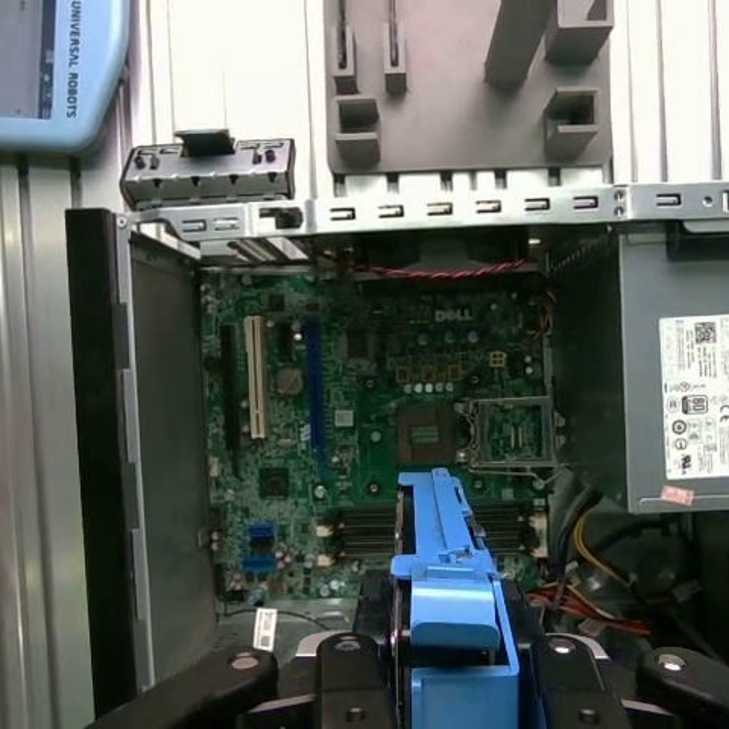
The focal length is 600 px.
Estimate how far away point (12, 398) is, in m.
0.453
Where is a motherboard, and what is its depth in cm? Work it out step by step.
Pixel: (343, 383)
Opposite edges: (206, 436), (557, 420)
Apparent span = √((557 - 206)² + (436 - 420)²) = 351 px
Actual span ≈ 24.8 cm
Distance from the camera = focal length × actual span / apparent span = 600 × 24.8 / 351 = 42.4 cm
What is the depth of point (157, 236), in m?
0.350
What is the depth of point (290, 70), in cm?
44.6
